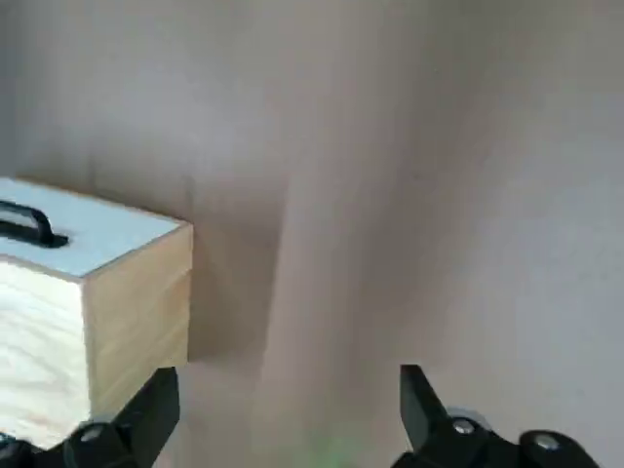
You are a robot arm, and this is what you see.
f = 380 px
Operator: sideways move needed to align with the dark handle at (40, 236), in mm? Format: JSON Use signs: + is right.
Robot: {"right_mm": -298}
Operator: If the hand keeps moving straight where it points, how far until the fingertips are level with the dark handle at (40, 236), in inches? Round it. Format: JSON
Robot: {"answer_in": 11}
